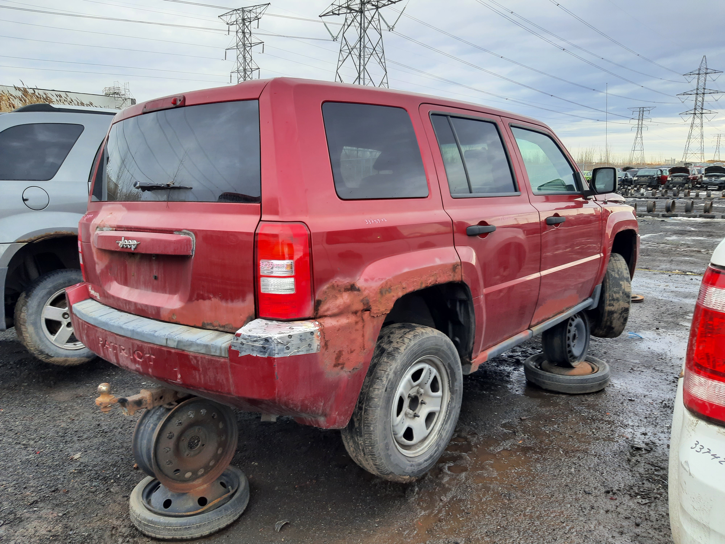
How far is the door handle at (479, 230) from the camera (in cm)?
264.4
